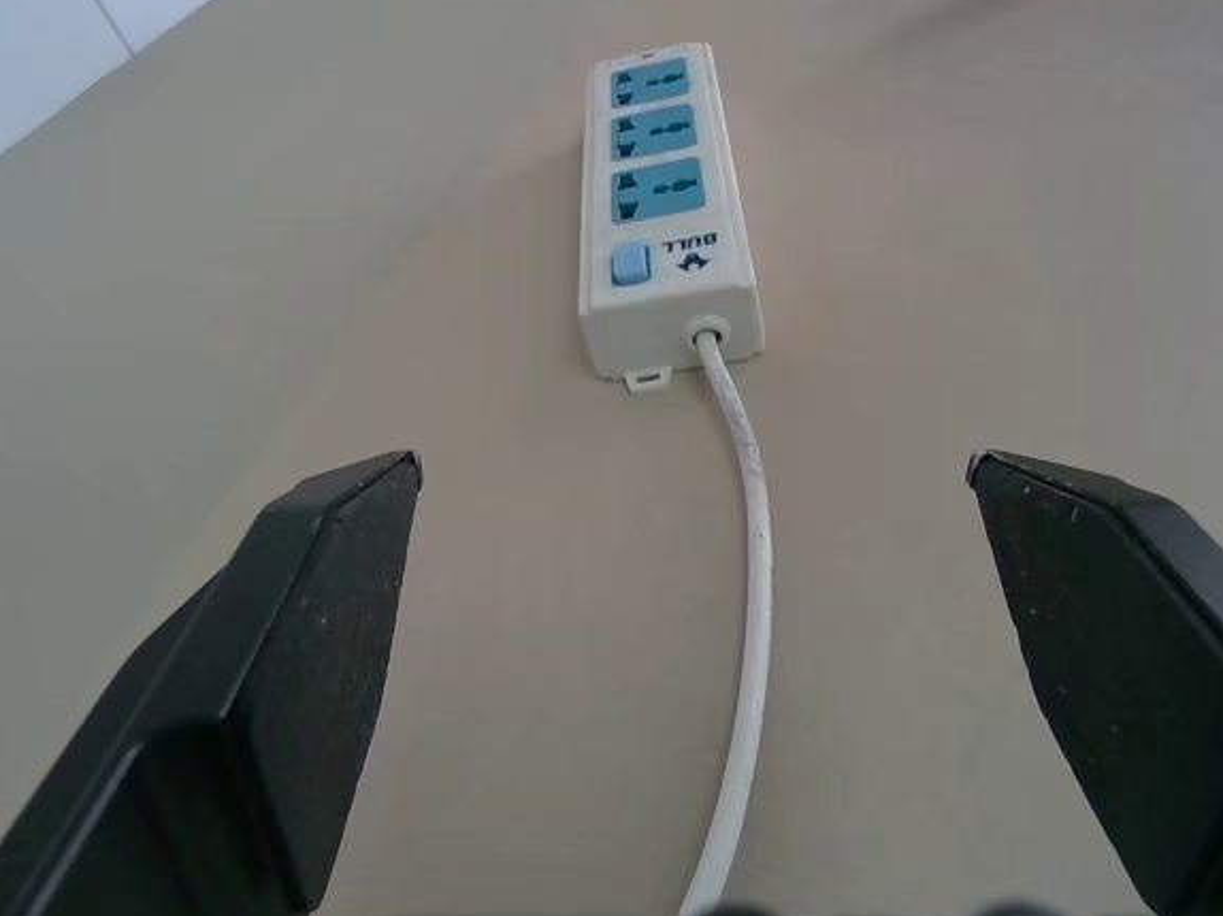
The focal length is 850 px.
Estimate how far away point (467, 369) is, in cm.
30.3
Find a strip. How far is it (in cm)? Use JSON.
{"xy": [667, 194], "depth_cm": 28.2}
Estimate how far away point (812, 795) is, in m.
0.178
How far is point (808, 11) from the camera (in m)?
0.431
